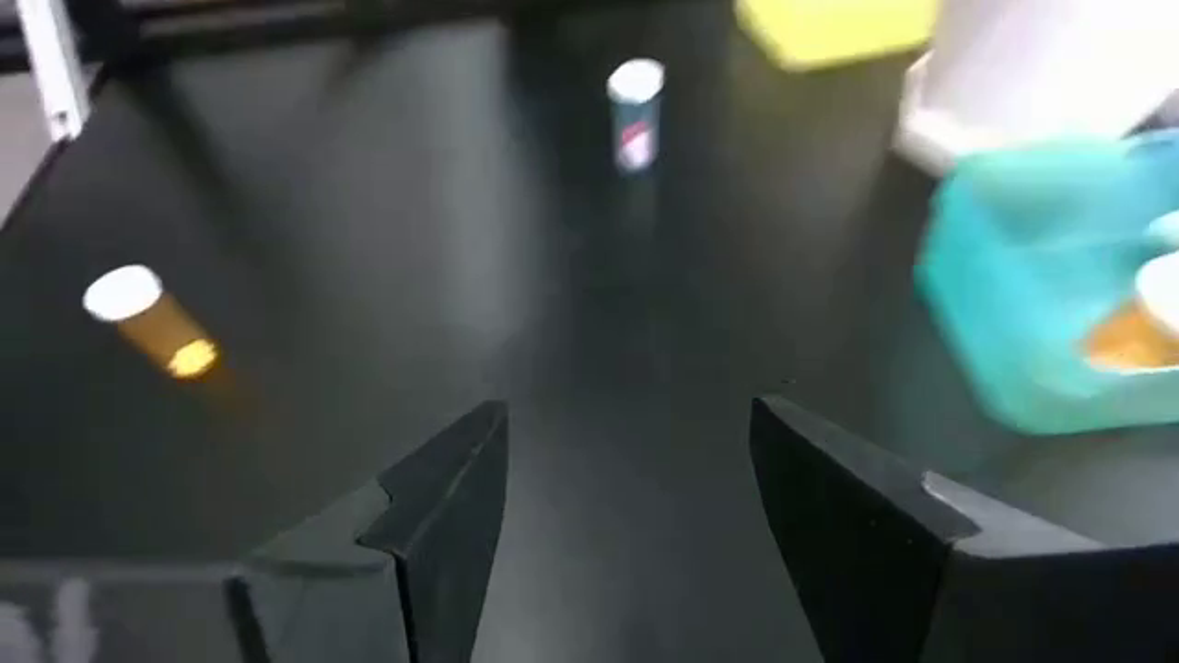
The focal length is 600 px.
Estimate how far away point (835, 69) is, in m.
0.433
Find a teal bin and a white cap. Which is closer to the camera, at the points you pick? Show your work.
Teal bin: pixel (1041, 242), depth: about 32.4 cm
White cap: pixel (120, 295), depth: about 26.3 cm
Comparison: 26.3 < 32.4
Closer: white cap
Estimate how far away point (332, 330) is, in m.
0.323
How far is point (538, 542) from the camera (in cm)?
25.1
